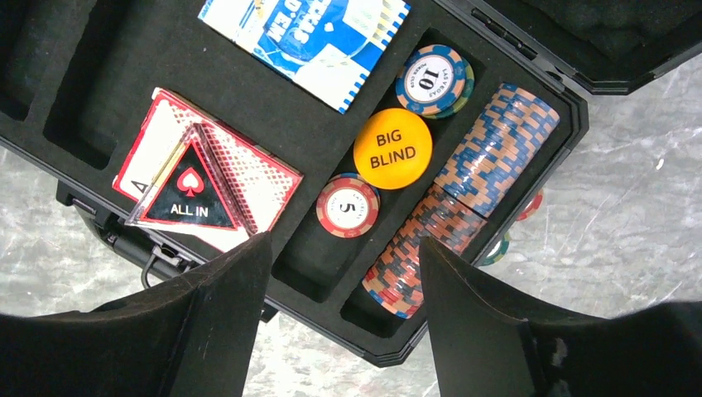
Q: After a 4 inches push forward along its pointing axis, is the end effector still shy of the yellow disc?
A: No
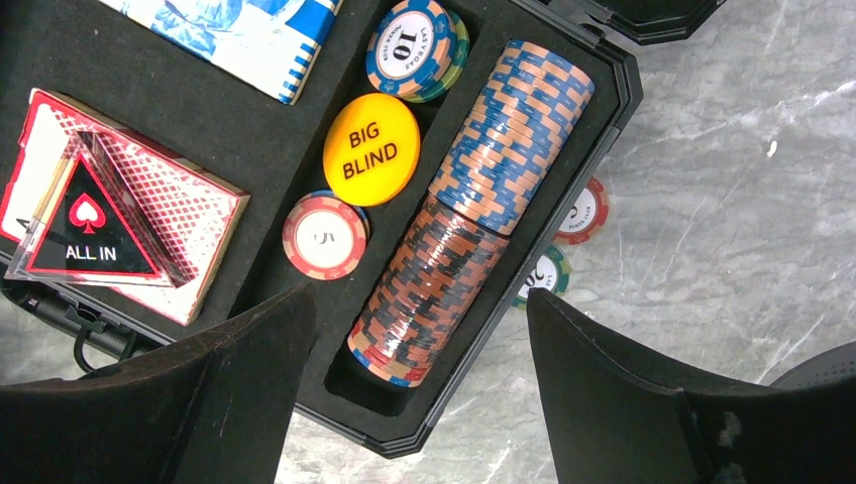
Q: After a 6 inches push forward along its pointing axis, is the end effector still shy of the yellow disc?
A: No
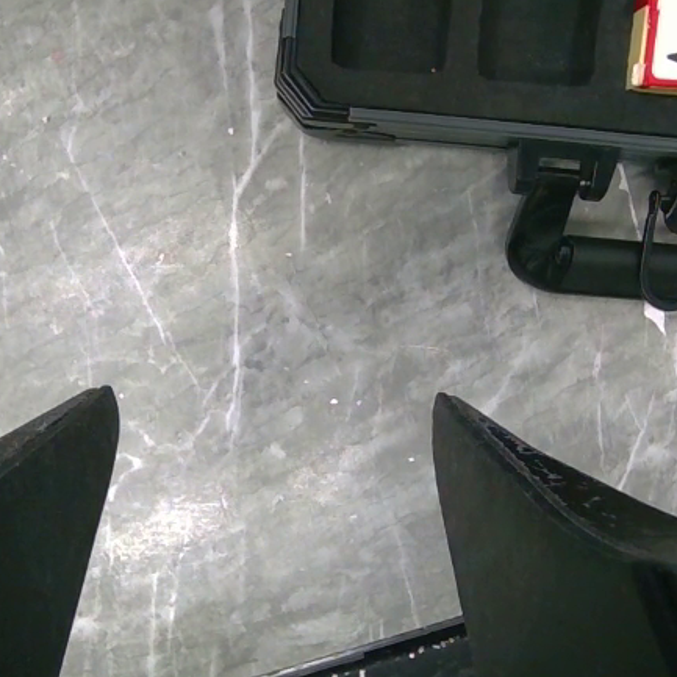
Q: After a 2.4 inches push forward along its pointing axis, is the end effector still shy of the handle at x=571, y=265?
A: Yes
